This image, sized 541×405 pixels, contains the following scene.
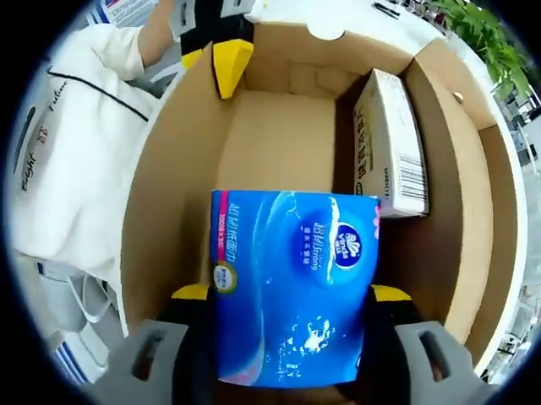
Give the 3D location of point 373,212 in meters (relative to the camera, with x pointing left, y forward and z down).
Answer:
(-0.046, 0.085, 0.003)

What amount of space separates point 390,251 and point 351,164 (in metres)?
0.083

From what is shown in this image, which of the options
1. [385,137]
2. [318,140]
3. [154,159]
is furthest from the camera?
[318,140]

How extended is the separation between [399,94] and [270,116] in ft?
0.387

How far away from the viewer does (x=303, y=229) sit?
0.078 metres

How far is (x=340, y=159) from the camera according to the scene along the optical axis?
0.152 meters

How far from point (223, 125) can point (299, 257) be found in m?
0.126

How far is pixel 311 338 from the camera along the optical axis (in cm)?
6.7

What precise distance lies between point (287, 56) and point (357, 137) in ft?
0.312

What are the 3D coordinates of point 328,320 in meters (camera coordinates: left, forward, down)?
(-0.020, 0.069, 0.054)

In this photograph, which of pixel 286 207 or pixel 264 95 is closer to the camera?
pixel 286 207

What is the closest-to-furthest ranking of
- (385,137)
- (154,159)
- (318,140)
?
(154,159) → (385,137) → (318,140)

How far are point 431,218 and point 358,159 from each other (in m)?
0.080

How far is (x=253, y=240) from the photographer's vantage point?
0.254 feet

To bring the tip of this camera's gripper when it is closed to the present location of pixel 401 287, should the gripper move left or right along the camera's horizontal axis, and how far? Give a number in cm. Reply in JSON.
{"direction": "right", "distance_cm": 6.4}

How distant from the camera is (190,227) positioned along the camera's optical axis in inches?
4.46

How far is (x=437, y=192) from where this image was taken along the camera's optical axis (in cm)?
7.2

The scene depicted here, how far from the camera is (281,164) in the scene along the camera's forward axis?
0.149 metres

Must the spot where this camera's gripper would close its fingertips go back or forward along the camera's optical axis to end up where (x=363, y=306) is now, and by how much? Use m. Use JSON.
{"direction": "back", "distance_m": 0.053}

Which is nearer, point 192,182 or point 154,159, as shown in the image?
point 154,159

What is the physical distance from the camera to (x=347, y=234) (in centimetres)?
7.9

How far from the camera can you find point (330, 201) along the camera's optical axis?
81 mm

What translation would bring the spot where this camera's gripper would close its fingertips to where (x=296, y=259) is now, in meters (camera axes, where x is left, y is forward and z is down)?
(0.006, -0.053, -0.032)

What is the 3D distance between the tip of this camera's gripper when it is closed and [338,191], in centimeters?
7.8

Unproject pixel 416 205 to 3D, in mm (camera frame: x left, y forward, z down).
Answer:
(-71, 77, 0)

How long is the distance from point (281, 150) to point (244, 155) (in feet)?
0.108
